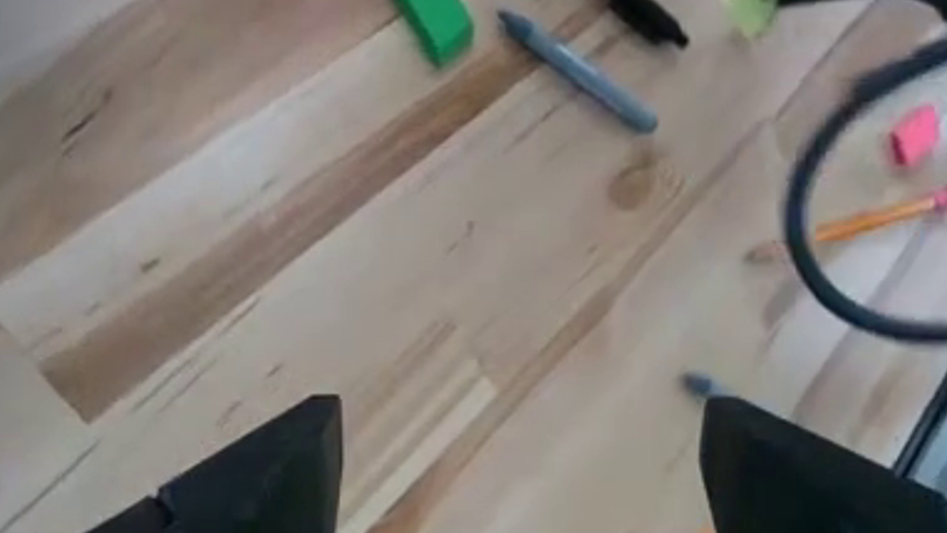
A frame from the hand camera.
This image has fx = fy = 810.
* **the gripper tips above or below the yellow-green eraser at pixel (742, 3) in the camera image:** Below
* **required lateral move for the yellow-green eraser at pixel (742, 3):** Right
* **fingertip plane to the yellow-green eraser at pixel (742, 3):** 31.0 centimeters
